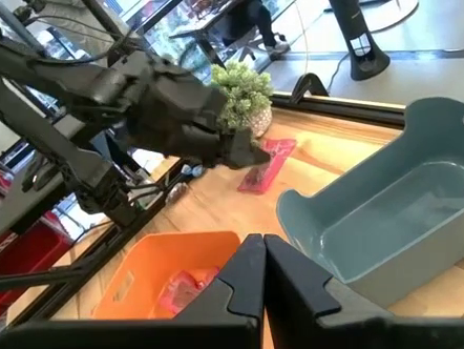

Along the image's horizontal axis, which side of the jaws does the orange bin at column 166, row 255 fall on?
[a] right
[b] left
[b]
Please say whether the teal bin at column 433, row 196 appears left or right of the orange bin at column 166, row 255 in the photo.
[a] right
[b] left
[a]
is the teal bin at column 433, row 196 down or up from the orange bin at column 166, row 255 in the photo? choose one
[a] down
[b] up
[b]
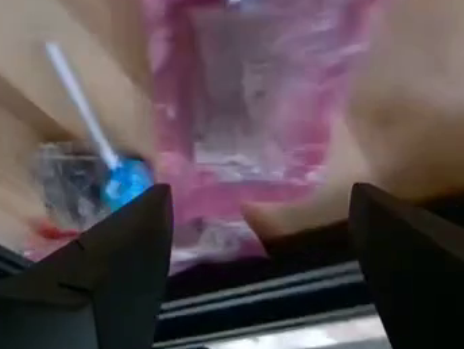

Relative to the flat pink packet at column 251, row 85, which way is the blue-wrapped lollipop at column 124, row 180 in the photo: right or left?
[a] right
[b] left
[b]
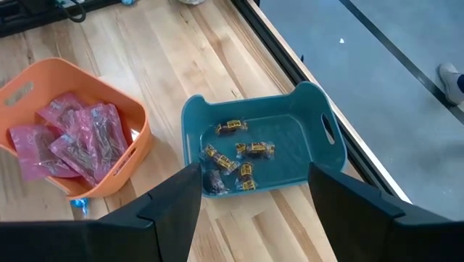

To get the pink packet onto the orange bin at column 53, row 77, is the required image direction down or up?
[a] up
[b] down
[a]
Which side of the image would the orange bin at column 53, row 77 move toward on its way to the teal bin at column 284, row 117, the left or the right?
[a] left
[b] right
[b]
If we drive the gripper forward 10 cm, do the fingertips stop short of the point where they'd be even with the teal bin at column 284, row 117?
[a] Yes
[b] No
[a]
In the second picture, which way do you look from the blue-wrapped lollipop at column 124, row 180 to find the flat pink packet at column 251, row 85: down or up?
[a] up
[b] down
[a]
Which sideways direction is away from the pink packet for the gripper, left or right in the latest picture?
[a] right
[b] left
[a]
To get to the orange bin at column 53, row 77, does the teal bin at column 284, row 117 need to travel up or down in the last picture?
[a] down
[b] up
[b]
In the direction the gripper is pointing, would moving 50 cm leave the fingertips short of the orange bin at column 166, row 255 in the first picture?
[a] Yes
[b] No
[b]
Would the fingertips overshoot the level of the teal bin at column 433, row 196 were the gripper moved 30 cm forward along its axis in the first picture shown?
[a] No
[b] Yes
[b]
